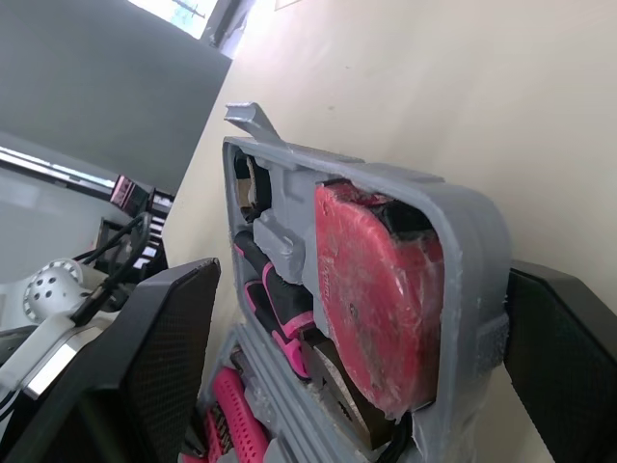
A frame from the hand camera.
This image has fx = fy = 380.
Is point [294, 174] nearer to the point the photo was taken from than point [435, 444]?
No.
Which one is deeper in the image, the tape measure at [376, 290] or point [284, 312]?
Point [284, 312].
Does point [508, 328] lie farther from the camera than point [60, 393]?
Yes.
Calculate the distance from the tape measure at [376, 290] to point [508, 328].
2.9 cm.
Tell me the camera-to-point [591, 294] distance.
6.8 cm.
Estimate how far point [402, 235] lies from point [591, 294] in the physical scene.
3.6 cm.
